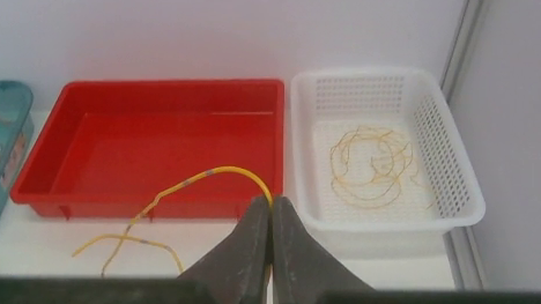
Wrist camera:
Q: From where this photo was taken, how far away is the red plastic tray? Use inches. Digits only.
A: 34.8
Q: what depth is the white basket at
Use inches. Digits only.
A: 34.7
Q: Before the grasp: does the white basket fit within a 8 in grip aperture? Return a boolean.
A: false
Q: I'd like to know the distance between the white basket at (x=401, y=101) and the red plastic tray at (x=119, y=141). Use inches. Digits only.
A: 22.1
